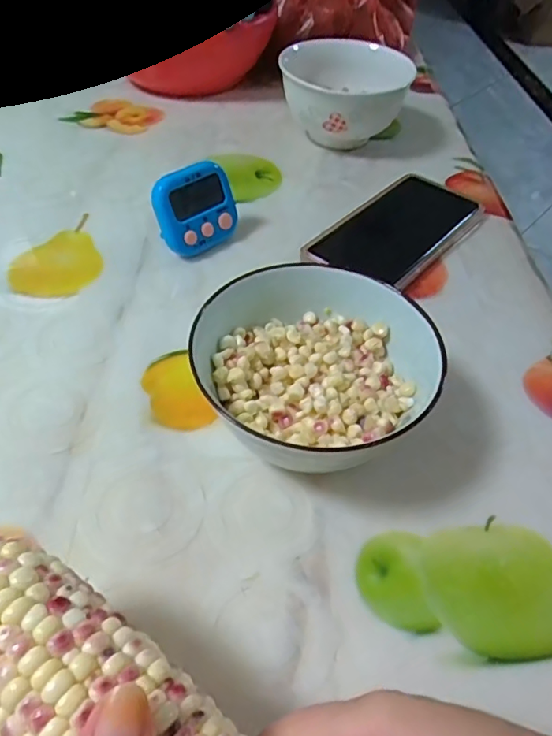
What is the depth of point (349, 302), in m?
0.265
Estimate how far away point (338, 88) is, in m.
0.490
